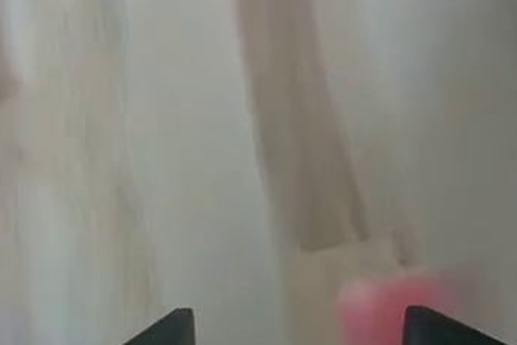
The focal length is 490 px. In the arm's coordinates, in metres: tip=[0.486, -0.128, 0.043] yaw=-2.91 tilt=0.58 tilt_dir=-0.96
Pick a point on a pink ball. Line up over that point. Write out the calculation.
Pink ball: pixel (374, 299)
Going straight down, the gripper lands at: (322, 324)
Offset right in the image ≈ 0.016 m
Offset up in the image ≈ 0.008 m
Image right, in the arm's axes = (cos(yaw), sin(yaw)) = (cos(-2.91), sin(-2.91)) = (-0.973, -0.230)
Image up, in the arm's axes = (-sin(yaw), cos(yaw)) = (0.230, -0.973)
Move = offset right · image right + offset up · image up = 0.016 · (-0.973, -0.230) + 0.008 · (0.230, -0.973) = (-0.014, -0.011) m
New position = tip + move = (0.486, -0.128) + (-0.014, -0.011) = (0.472, -0.139) m
Distance to move = √((-0.014)² + (-0.011)²) = 0.018 m
Lined up before moving (within 0.02 m)? 0.018 < 0.02, so yes
